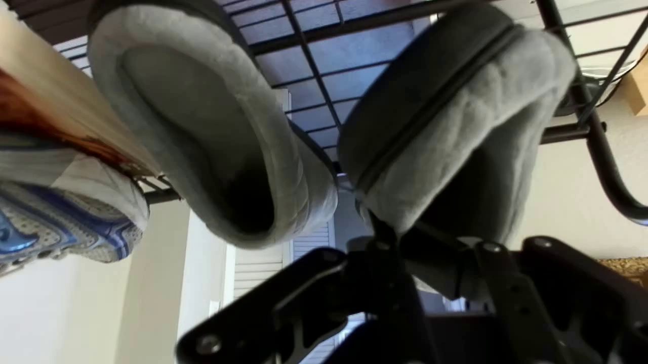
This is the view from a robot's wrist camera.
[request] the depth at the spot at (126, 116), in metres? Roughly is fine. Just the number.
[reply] 0.20
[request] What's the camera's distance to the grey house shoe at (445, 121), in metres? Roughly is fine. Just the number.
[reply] 0.12
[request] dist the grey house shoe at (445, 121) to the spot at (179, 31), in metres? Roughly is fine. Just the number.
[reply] 0.12
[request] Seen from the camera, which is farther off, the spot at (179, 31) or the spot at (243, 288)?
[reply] spot at (243, 288)
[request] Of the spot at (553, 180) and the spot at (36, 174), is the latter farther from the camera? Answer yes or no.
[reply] No.
